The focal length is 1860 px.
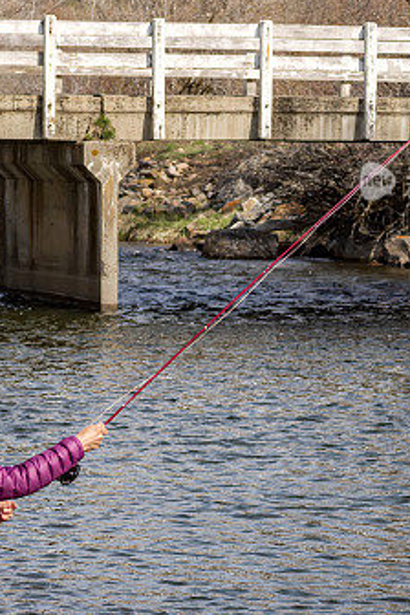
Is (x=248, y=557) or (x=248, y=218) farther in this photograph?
(x=248, y=218)

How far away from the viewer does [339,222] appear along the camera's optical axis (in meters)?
38.0

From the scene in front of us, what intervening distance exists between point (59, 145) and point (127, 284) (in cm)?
510

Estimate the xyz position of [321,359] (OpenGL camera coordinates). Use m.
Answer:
(1.44, -0.64, -23.17)

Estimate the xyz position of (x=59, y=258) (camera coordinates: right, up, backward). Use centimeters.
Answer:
(-224, 75, -2861)

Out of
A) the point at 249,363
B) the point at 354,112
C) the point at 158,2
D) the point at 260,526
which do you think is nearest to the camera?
the point at 260,526

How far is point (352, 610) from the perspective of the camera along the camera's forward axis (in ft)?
37.7

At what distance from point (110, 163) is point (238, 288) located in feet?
18.8

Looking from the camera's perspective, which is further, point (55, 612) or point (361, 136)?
point (361, 136)

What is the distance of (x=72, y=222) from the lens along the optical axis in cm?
2794

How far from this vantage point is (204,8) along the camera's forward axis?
52401mm

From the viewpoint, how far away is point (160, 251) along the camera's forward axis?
1523 inches

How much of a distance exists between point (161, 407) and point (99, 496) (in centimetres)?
473

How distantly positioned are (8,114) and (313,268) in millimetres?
10938

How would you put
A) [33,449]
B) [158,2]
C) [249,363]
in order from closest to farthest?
[33,449] < [249,363] < [158,2]

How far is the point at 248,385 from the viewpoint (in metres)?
21.1

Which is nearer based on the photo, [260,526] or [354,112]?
[260,526]

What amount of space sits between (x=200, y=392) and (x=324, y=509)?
6.40 m

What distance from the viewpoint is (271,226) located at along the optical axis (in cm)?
3911

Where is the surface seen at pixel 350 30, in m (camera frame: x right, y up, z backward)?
(2.18, 4.15, -27.64)

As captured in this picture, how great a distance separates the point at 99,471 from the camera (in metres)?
16.0

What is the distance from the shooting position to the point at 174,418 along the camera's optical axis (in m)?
18.8

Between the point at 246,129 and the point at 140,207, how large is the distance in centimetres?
1617
